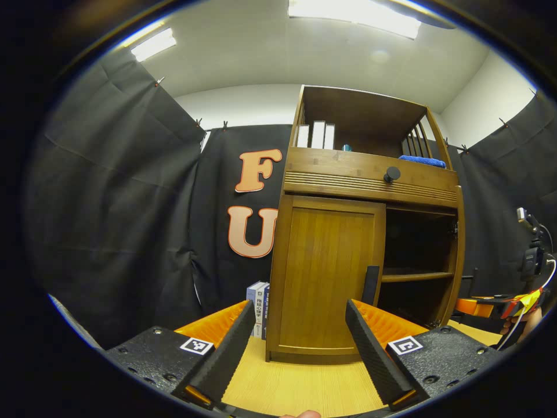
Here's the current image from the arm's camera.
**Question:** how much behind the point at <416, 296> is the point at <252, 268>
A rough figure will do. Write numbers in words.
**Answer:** nineteen inches

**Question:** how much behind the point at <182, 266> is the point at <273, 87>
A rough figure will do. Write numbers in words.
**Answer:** thirty-one inches

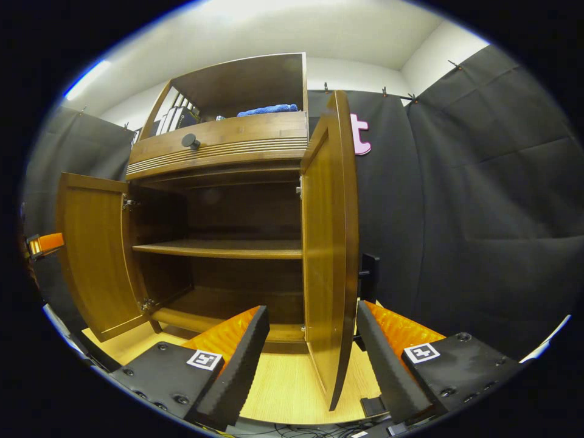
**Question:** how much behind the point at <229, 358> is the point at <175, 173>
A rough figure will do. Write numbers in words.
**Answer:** fifteen inches

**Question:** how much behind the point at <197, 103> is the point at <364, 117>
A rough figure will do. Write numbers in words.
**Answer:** eight inches

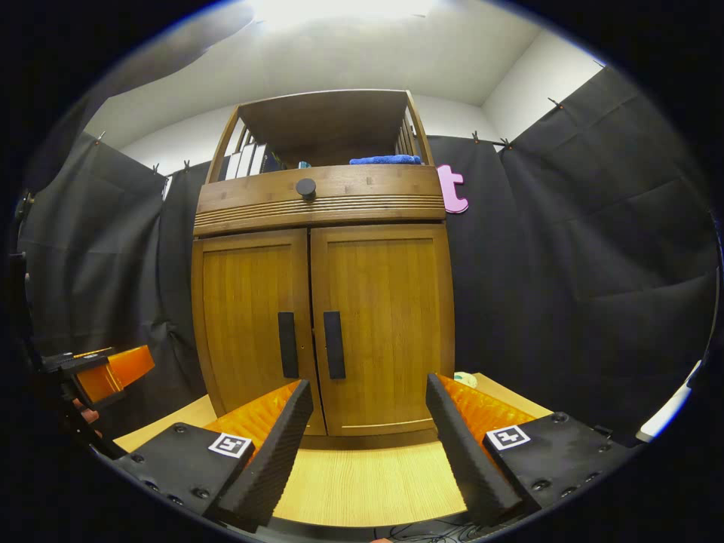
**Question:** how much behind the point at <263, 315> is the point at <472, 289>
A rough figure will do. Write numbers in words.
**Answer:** twenty-one inches

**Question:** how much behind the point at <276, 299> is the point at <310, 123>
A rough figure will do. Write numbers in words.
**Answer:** ten inches

